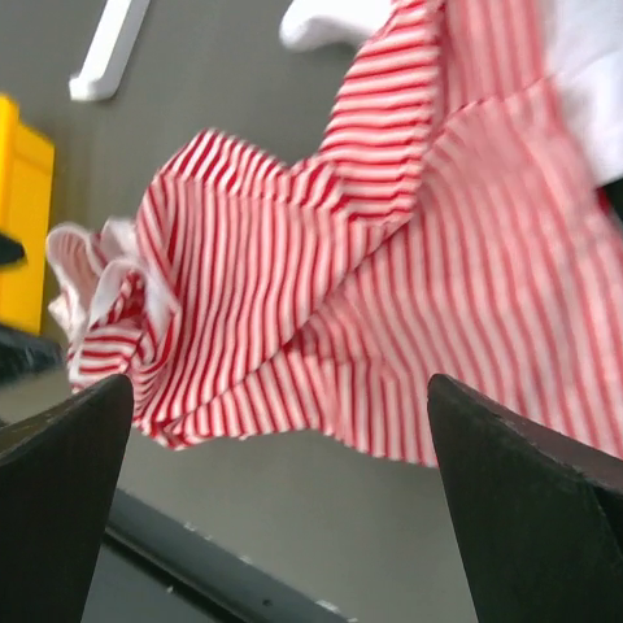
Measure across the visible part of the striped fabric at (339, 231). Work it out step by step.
Actual size ≈ 32.3 cm
Endpoints: (56, 229), (622, 233)
Apparent size = √((622 − 56)² + (233 − 229)²) = 566 px
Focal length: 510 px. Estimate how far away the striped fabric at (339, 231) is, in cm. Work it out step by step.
Depth = focal length × actual size ÷ apparent size = 510 × 32.3 ÷ 566 = 29.1 cm
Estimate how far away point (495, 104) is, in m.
0.233
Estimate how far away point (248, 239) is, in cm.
27.9
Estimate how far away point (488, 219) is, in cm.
24.4
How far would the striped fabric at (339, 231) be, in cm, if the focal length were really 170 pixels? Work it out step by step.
Depth = focal length × actual size ÷ apparent size = 170 × 32.3 ÷ 566 = 9.7 cm
